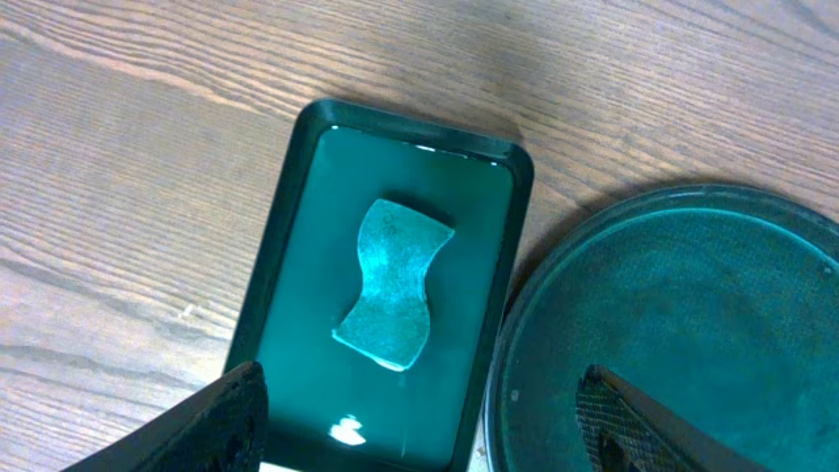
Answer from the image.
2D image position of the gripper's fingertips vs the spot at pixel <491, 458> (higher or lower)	higher
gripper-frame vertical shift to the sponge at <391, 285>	103 mm down
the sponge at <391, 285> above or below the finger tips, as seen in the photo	above
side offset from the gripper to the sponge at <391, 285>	23 mm to the left
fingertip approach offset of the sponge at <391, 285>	203 mm
